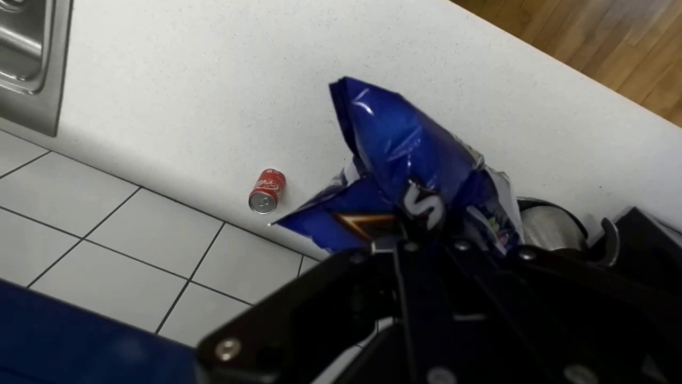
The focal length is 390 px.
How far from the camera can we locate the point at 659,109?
1580 mm

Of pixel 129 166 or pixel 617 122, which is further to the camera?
pixel 129 166

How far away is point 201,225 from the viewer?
2.869 ft

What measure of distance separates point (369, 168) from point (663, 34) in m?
1.844

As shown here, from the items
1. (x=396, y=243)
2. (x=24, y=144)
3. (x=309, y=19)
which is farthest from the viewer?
(x=24, y=144)

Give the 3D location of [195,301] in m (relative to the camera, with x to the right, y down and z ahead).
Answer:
(-0.272, 0.208, 0.711)

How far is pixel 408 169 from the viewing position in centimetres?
14.6

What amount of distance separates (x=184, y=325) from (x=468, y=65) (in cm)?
68.5

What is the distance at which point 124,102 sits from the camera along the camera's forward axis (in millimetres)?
797

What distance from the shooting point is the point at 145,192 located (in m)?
0.879

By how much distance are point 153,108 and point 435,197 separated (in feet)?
2.622

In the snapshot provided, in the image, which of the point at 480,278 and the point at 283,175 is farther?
the point at 283,175

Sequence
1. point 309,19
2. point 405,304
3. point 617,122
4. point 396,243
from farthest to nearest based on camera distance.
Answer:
point 617,122, point 309,19, point 396,243, point 405,304

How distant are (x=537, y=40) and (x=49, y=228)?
1.624 m

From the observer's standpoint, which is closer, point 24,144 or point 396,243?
point 396,243

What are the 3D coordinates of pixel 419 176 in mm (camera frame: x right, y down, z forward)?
(28, -4, 145)

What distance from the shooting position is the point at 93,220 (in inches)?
29.73

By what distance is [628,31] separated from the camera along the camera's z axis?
1.454 metres

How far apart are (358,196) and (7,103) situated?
0.980 metres

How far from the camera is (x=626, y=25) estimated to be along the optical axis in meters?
1.447

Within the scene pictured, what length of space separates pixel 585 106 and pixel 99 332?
827 millimetres

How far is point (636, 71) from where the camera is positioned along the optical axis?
151.8 cm

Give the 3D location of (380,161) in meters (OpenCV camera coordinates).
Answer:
(0.014, -0.010, 0.150)
